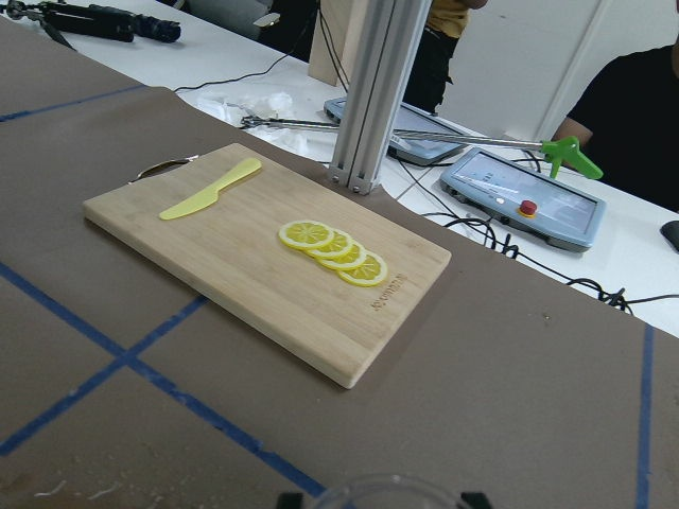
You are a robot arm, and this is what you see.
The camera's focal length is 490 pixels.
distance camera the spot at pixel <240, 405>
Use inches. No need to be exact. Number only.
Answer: 15
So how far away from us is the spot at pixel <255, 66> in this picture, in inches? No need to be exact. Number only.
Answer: 51
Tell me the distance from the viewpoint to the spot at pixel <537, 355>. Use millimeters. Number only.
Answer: 493
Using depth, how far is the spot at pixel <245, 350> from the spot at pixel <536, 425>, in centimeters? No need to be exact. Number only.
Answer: 26
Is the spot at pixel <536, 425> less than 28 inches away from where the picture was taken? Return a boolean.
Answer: true
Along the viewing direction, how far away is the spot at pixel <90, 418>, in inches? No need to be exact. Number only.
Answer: 13
